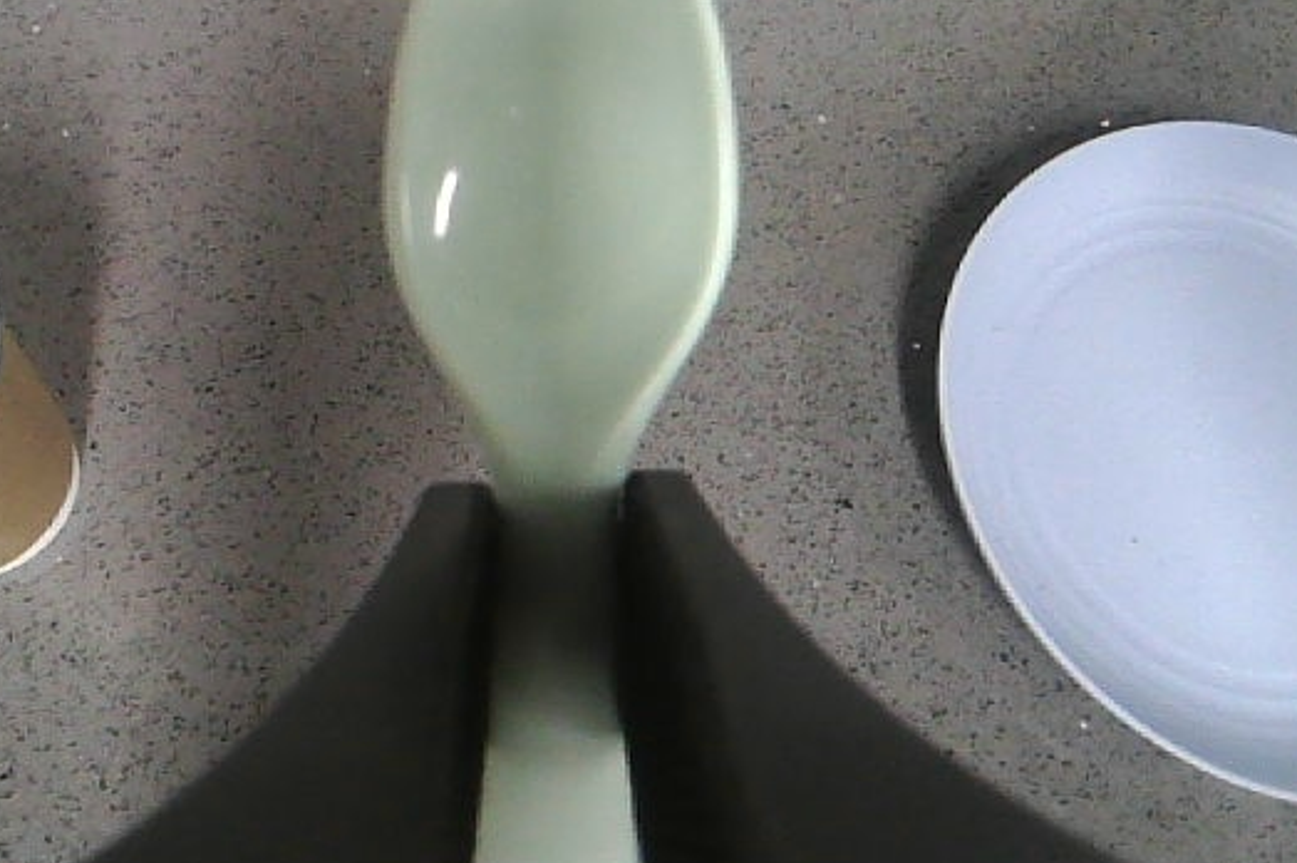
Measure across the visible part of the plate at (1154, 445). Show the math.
Actual span ≈ 20.3 cm
Edges: (1154, 125), (1154, 740)
Apparent span = 740 − 125 = 615 px
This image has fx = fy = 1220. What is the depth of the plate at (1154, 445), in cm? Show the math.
Distance from the camera = focal length × actual span ÷ apparent span = 1220 × 20.3 ÷ 615 = 40.3 cm
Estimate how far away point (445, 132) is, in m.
0.127
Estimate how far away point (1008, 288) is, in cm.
41.8
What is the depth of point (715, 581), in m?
0.094
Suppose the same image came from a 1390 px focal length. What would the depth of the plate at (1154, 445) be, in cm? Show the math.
Distance from the camera = focal length × actual span ÷ apparent span = 1390 × 20.3 ÷ 615 = 45.9 cm
